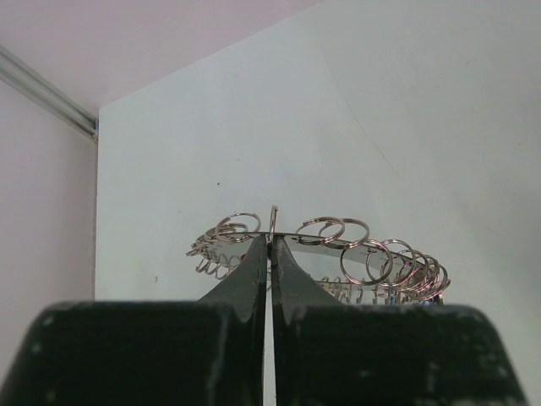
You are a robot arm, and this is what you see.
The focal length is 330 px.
<question>Could you estimate how far the spot at pixel (53, 41) is from the camera?
Options: 444 centimeters | 52 centimeters | 217 centimeters | 106 centimeters</question>
<answer>52 centimeters</answer>
<question>Depth ordering question: the spot at pixel (396, 53) in front of the spot at pixel (428, 232) relative to the camera?
Options: Yes | No</question>
<answer>No</answer>
<question>Find the distance between the spot at pixel (254, 228) and the camera.
Options: 30 centimeters | 43 centimeters | 63 centimeters | 91 centimeters</question>
<answer>43 centimeters</answer>
<question>Can you tell how far the spot at pixel (369, 54) is from the camera?
Options: 75 centimeters | 48 centimeters</question>
<answer>48 centimeters</answer>
<question>How far is it from the spot at pixel (187, 248) over to the spot at pixel (396, 53)?
Options: 73 centimeters | 40 centimeters</question>
<answer>40 centimeters</answer>
<question>How far is the spot at pixel (272, 115) from where the picture was taken?
Options: 72 centimeters | 34 centimeters | 24 centimeters | 50 centimeters</question>
<answer>50 centimeters</answer>
